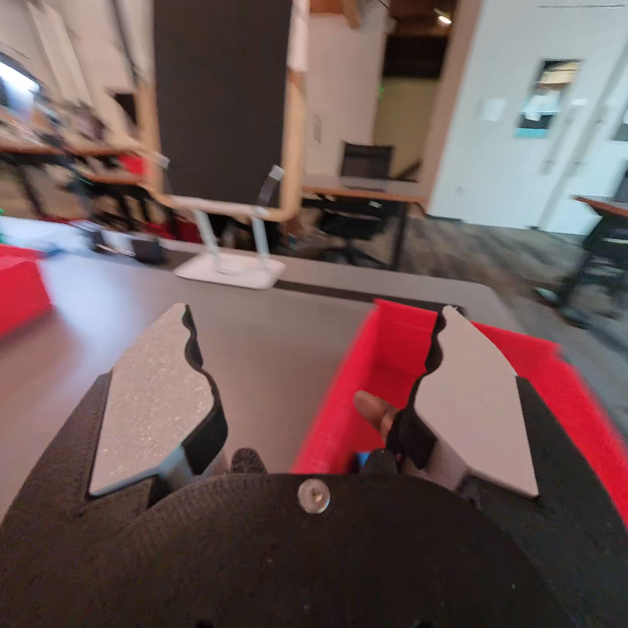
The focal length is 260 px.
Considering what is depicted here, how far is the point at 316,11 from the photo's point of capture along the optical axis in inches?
192.35

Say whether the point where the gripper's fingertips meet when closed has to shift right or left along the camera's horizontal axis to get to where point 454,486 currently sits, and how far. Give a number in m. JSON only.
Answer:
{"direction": "right", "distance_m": 0.033}

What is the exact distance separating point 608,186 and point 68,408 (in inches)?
227.61

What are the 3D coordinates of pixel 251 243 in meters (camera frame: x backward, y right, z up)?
(-2.447, -0.579, 0.658)

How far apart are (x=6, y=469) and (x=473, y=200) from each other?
16.839 feet

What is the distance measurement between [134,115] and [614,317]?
11.887 feet

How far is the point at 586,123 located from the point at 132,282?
535.0 centimetres

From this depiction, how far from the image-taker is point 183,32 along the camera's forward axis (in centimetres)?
48.0

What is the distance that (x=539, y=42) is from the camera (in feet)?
10.28

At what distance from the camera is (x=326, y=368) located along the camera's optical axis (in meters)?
0.40

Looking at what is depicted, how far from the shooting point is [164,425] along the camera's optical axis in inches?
2.59

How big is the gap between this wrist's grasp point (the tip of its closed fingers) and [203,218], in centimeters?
59.5

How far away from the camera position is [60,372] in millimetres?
360

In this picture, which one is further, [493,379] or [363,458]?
[363,458]

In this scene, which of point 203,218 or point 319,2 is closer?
point 203,218

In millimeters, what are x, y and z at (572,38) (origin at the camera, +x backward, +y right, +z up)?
(-3054, 3001, 3191)

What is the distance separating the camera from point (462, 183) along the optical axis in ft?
13.27

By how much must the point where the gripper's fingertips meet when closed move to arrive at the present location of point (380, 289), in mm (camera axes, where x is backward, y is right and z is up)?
(-482, 160, 51)

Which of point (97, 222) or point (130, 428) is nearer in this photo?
point (130, 428)

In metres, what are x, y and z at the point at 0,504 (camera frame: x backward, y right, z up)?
(-0.233, -0.277, -0.168)

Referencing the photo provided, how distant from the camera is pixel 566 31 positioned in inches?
119.61

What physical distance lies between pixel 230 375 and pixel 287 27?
0.58m

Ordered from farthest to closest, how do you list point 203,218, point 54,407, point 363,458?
point 203,218 → point 54,407 → point 363,458

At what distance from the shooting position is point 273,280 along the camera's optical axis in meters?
0.63

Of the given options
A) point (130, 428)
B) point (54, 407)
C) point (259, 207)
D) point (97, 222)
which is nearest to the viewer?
point (130, 428)

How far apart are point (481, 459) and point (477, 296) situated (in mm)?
664

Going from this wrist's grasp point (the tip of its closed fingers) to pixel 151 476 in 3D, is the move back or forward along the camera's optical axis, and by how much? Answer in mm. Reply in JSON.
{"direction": "back", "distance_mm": 88}
